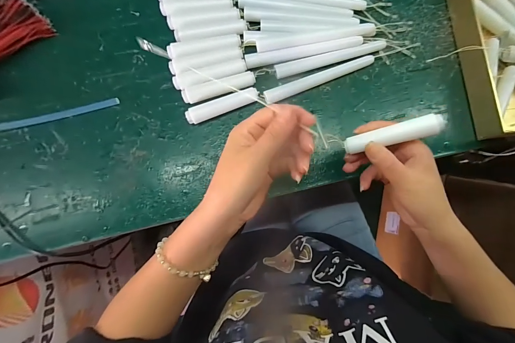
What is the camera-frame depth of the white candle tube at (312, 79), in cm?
34.0
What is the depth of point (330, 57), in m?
0.337
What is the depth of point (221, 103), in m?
0.317
